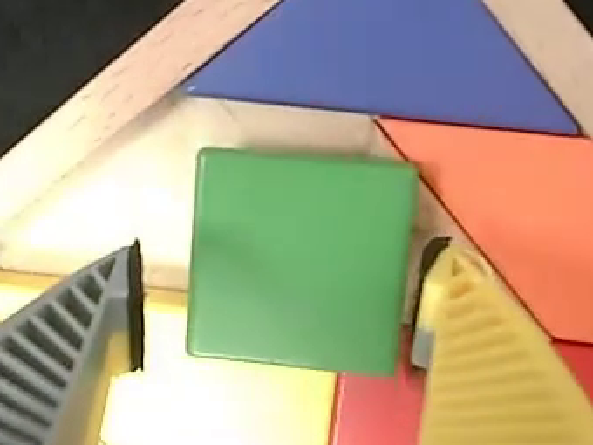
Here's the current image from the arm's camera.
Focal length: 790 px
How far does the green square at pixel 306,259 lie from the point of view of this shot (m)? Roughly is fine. 0.13 m.
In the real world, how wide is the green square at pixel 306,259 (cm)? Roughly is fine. 3 cm.
